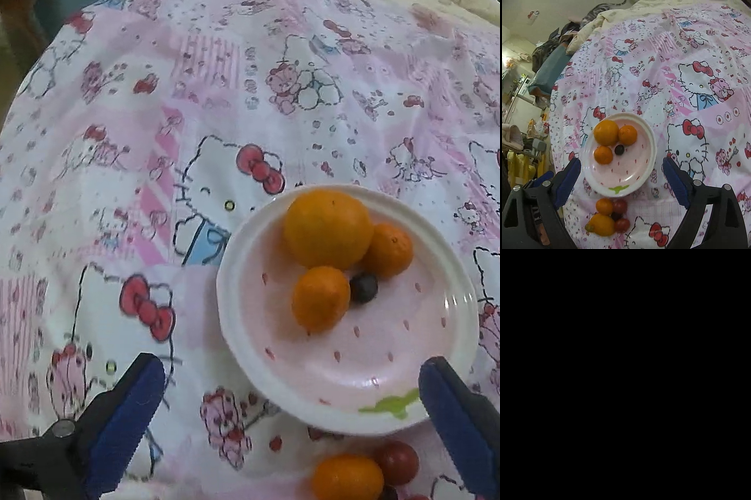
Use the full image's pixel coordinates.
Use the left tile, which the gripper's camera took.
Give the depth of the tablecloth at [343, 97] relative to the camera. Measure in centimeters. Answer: 32.7 cm
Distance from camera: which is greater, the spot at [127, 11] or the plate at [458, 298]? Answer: The spot at [127, 11]
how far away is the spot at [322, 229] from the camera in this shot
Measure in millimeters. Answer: 221 mm
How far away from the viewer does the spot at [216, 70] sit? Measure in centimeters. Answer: 35.0 cm
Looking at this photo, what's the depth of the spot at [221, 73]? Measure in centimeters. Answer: 35.1 cm
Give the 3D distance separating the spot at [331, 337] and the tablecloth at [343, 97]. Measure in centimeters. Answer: 25.2 cm
